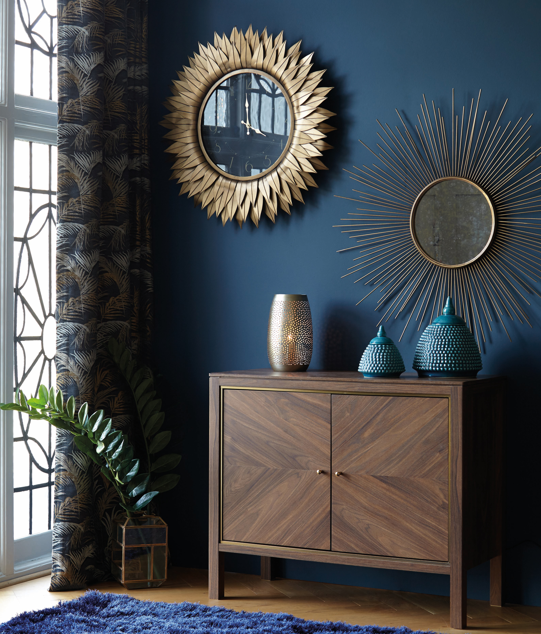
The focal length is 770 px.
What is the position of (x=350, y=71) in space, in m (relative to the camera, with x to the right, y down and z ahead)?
(0.33, -1.02, 3.17)

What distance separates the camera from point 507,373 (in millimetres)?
2924

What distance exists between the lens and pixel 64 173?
3086 millimetres

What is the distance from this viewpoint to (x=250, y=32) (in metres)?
3.31

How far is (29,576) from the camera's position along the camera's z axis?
124 inches

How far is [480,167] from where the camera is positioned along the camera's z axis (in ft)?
9.70

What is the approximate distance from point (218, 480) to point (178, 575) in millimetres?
653

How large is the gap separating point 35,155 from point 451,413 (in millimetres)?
2051

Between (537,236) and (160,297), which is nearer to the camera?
(537,236)

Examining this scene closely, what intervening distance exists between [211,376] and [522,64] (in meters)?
1.66

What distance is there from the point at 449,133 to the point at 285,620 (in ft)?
6.28

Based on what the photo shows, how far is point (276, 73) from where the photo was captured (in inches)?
128

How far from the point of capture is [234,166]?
336cm

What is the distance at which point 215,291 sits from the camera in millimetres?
3441

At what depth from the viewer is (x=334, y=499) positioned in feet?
8.89

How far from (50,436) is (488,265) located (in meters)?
1.98

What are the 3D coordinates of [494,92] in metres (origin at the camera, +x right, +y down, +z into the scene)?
(0.86, -0.86, 2.94)

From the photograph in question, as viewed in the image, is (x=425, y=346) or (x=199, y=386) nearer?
(x=425, y=346)

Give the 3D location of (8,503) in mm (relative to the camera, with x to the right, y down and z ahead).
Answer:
(-1057, 751, 3089)

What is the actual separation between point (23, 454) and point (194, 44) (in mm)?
1964

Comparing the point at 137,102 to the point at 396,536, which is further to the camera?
the point at 137,102
